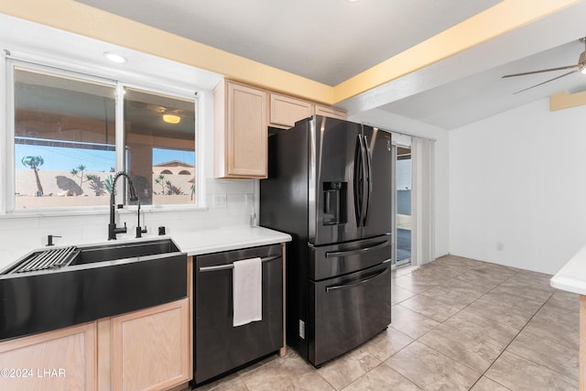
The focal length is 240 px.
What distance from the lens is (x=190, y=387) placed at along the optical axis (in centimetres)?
157

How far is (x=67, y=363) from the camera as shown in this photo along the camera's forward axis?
3.88ft

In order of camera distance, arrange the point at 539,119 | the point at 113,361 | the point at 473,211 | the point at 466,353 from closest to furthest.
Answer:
the point at 113,361
the point at 466,353
the point at 539,119
the point at 473,211

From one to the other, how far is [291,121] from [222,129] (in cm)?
70

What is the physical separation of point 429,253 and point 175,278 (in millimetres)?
4507

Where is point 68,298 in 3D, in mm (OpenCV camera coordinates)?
(-1113, 508, 1165)

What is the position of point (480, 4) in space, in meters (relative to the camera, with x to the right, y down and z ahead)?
(1.26, -1.29, 1.58)

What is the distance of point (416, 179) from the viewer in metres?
4.20

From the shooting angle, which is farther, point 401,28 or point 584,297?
point 401,28

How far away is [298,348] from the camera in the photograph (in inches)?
74.5

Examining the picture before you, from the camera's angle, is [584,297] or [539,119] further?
[539,119]

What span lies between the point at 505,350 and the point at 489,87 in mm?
3196

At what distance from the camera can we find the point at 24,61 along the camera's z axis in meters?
1.69

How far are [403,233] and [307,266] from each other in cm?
323

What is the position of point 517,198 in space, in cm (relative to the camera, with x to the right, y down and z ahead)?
(399, 5, 418)

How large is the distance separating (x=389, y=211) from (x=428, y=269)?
2.59 m

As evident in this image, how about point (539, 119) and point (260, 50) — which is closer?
point (260, 50)

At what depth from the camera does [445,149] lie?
16.1ft

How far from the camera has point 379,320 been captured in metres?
2.14

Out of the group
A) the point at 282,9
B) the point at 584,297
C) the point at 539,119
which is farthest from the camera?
the point at 539,119

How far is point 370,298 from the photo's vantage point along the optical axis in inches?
80.4

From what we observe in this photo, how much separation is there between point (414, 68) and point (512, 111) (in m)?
3.79

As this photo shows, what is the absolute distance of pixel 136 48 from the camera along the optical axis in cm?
159
